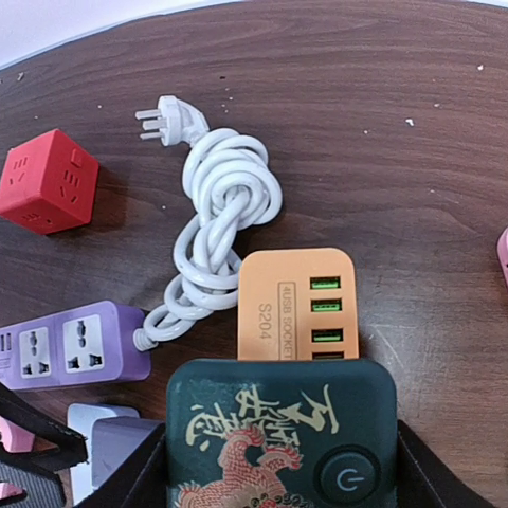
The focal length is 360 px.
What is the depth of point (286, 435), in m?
0.072
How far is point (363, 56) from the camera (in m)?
0.249
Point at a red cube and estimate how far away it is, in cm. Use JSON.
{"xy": [50, 175], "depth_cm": 21.8}
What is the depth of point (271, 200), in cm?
20.5
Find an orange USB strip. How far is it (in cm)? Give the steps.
Pixel: (296, 307)
Edges: (238, 307), (356, 302)
Size in the image = √((356 − 238)² + (307 − 302)²) = 118 px
Actual size ≈ 4.8 cm
Depth = focal length × actual size ÷ size in the image = 360 × 4.8 ÷ 118 = 14.6 cm
